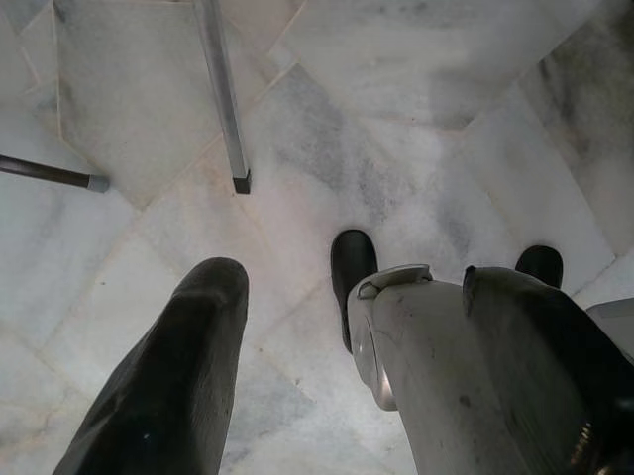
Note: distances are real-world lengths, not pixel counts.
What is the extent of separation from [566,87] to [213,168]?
554 mm

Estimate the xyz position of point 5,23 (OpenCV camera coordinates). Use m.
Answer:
(-0.478, -0.328, 0.606)

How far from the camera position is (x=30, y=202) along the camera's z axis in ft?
2.070

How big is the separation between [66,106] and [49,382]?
448 millimetres

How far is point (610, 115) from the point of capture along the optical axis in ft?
2.003

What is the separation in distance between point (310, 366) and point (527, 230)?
40.4 centimetres

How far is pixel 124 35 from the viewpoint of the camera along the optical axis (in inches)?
23.89

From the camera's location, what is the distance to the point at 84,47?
0.608 metres

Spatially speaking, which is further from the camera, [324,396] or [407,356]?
[324,396]

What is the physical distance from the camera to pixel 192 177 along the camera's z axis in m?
0.624

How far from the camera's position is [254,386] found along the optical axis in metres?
0.650

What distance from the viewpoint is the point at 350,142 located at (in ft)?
2.026

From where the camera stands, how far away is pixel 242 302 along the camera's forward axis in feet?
0.301

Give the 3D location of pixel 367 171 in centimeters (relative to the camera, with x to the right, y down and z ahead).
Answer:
(7.0, -10.4, 62.1)

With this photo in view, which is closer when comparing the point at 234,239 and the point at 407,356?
the point at 407,356

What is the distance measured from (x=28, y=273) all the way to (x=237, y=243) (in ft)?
1.127

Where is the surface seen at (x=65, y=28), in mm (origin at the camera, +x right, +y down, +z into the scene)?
(-389, -322, 606)

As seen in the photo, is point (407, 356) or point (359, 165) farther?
point (359, 165)

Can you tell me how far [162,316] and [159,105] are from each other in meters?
0.629

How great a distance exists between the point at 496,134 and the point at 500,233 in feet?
0.501

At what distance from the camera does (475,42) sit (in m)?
0.605
